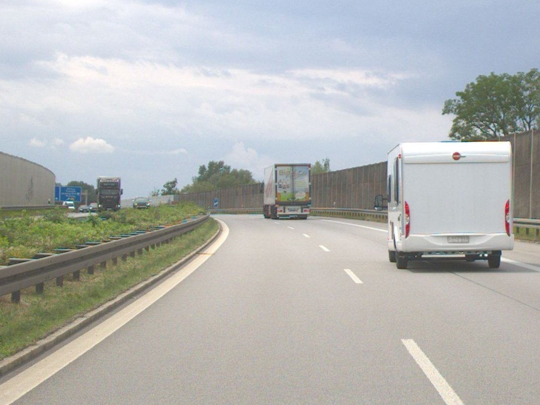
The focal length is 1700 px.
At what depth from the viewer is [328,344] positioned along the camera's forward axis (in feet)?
57.7

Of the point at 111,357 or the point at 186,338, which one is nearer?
the point at 111,357

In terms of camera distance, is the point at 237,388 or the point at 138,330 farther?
the point at 138,330

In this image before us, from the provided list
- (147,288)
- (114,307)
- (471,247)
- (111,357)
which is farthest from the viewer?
(471,247)

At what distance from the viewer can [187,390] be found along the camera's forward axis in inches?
535

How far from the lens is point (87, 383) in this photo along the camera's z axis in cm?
1410

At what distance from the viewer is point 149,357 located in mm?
16457

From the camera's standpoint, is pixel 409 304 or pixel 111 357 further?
pixel 409 304

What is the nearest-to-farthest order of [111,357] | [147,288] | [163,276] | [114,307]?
[111,357], [114,307], [147,288], [163,276]

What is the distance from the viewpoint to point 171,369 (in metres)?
15.0

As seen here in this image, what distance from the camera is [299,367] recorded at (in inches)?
601

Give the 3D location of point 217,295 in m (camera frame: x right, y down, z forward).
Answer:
(-0.81, 1.44, 26.44)

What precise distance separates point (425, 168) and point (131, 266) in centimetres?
619

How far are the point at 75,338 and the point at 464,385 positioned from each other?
19.9ft

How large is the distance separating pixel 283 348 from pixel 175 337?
1897mm

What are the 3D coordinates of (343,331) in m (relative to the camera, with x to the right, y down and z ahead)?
(0.83, 1.45, 19.24)

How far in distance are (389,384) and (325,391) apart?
2.18ft

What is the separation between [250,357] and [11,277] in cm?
275

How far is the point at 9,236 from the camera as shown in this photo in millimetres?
24090

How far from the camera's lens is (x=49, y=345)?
16781 mm

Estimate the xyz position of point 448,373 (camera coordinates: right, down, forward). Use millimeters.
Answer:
(1536, 1463, 14592)

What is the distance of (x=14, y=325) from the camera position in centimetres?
1815

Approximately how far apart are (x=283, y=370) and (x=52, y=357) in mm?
2666
